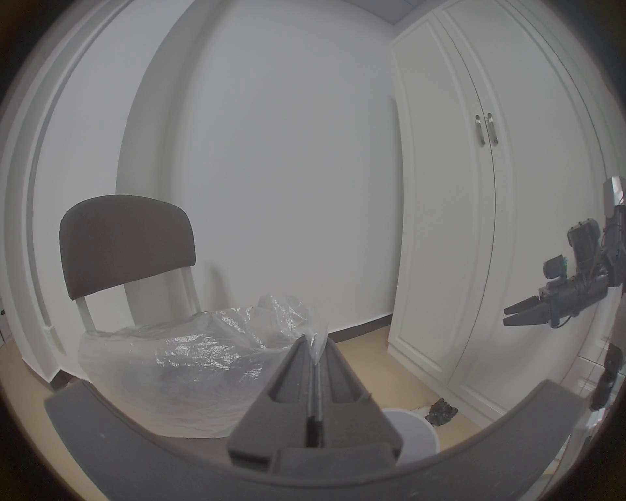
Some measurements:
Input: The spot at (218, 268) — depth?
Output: The camera is 66.5 cm from the spot at (218, 268).
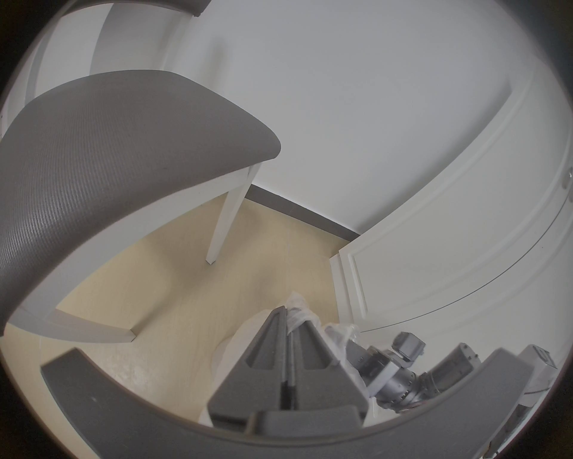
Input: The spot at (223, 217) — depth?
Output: The camera is 32.5 cm from the spot at (223, 217).
